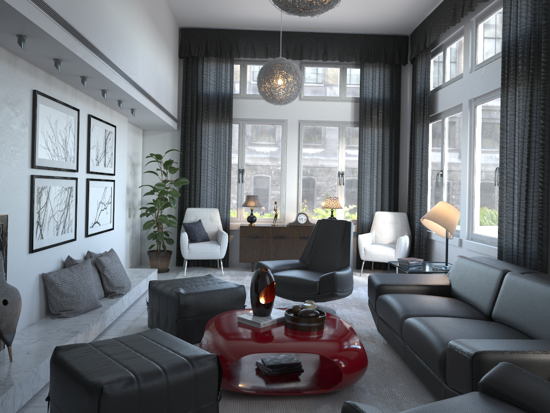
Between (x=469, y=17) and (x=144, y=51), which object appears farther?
(x=469, y=17)

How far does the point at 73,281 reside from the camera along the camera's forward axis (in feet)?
11.4

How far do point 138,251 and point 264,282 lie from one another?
4.19 metres

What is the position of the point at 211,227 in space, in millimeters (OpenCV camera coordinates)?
(-850, 536, 6414)

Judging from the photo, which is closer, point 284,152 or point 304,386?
point 304,386

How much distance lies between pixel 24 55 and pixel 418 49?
15.8ft

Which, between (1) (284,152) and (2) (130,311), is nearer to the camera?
(2) (130,311)

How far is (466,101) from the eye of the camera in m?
5.08

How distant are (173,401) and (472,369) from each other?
1.24 meters

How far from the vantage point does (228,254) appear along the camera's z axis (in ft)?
21.6

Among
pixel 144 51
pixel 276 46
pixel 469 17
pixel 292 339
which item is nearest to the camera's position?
pixel 292 339

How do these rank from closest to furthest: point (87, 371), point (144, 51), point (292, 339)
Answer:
point (87, 371), point (292, 339), point (144, 51)

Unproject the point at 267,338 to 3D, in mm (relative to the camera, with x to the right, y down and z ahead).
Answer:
(-39, 810, 2552)

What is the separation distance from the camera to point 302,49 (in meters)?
6.59

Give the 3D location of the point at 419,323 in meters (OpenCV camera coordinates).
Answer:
(0.82, 0.77, 2.70)

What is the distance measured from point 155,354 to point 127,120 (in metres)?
3.94

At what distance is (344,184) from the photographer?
678 cm

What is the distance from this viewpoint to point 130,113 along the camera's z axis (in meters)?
5.21

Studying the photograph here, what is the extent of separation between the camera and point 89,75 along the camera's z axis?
3435 millimetres

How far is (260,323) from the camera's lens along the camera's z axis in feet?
8.88

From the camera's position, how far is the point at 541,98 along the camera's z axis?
3612mm

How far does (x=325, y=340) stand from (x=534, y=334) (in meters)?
1.09

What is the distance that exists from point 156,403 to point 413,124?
542cm
